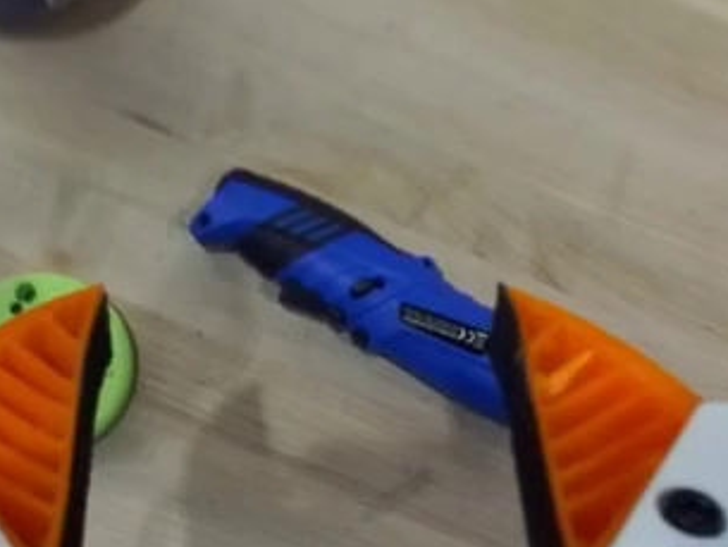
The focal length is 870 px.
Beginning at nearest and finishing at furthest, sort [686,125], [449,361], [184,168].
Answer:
[449,361] → [184,168] → [686,125]

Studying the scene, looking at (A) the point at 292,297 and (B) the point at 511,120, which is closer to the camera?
(A) the point at 292,297

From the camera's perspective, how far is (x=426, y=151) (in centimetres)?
48.0

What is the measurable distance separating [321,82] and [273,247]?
109mm

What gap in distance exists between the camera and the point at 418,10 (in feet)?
1.622

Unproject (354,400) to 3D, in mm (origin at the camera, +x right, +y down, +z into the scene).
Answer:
(-5, 65, 450)

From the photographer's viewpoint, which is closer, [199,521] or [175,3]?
[199,521]

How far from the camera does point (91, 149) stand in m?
0.454

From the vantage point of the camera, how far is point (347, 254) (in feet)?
1.390

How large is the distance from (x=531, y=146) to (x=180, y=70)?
7.73 inches

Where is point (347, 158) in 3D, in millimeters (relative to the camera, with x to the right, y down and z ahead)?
(-10, -62, 473)

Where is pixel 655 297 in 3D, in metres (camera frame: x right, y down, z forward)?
(0.155, 0.013, 0.483)

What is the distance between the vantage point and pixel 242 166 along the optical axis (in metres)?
0.464

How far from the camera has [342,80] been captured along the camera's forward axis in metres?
0.481

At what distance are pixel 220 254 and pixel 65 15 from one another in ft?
0.517

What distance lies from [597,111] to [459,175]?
8.8 centimetres

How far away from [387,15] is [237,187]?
143mm

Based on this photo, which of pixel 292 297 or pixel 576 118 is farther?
pixel 576 118

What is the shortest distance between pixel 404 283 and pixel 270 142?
11.3cm

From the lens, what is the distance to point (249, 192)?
0.425 meters

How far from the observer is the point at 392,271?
0.424 m

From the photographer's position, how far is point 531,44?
500 mm

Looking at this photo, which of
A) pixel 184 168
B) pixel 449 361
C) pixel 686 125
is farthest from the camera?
pixel 686 125
